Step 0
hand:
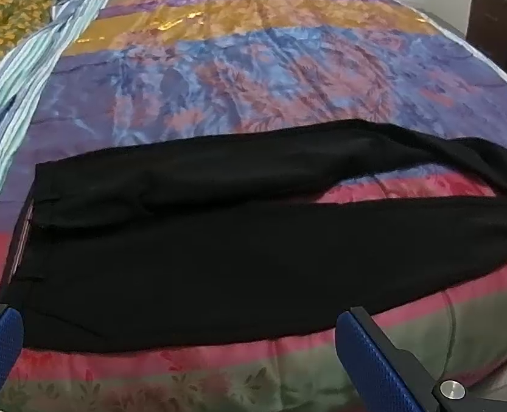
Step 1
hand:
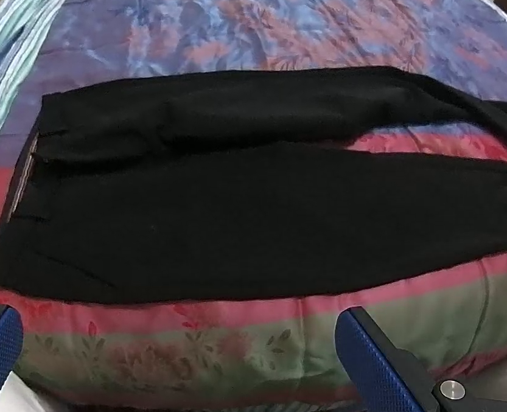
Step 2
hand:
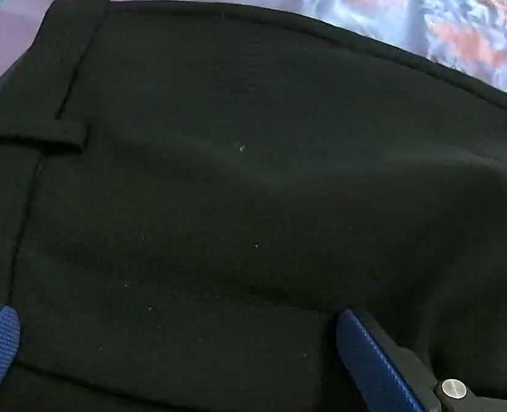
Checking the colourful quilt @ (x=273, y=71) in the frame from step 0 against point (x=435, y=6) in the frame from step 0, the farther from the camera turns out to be point (x=435, y=6) in the frame from step 0.
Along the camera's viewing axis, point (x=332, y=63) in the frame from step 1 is sixty-three centimetres out.
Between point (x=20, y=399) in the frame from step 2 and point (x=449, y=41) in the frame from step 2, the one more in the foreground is point (x=20, y=399) in the frame from step 2.
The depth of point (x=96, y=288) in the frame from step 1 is thirty-four centimetres.
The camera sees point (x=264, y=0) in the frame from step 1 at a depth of seventy-seven centimetres.
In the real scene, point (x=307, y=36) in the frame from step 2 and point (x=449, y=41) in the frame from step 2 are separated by fourteen centimetres, point to point.
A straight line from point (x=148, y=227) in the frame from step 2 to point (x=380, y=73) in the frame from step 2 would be fourteen centimetres long.
